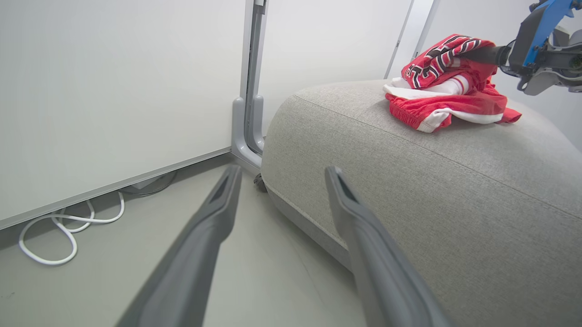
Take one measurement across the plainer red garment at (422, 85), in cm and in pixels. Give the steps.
Real size ≈ 15.5 cm
Edge pixels: (385, 90), (490, 77)
Size in the image = √((490 − 385)² + (90 − 77)²) = 106 px
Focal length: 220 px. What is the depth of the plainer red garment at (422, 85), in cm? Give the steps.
Distance from the camera = focal length × real size / size in the image = 220 × 15.5 / 106 = 32.2 cm
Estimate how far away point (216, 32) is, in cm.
51.8
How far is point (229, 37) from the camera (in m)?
0.546
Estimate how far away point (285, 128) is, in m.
0.441
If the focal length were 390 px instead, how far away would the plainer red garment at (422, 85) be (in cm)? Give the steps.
Distance from the camera = focal length × real size / size in the image = 390 × 15.5 / 106 = 57.0 cm
